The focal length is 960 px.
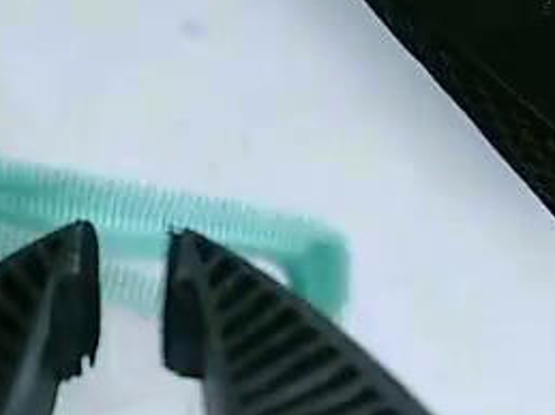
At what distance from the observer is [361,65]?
0.547 metres

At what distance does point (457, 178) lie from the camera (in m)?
0.555

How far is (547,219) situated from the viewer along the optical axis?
583 mm

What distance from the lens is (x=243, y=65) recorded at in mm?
497

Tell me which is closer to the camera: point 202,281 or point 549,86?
point 202,281

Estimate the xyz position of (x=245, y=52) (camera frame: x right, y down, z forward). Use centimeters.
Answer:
(-1.6, -8.1, 50.2)

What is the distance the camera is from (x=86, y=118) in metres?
0.432

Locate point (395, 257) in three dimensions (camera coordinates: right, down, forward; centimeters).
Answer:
(5.9, 2.5, 50.7)

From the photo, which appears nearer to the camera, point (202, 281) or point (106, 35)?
point (202, 281)

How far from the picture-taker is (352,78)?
0.540 meters

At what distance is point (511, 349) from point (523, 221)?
0.262 ft

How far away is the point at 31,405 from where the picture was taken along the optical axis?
109 millimetres

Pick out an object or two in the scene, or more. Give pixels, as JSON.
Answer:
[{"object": "pouch", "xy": [35, 197]}]

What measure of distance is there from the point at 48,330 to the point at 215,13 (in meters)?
0.401

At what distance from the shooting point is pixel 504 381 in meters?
0.519

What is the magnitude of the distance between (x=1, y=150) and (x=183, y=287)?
0.977 ft

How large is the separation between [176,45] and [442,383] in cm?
20.9
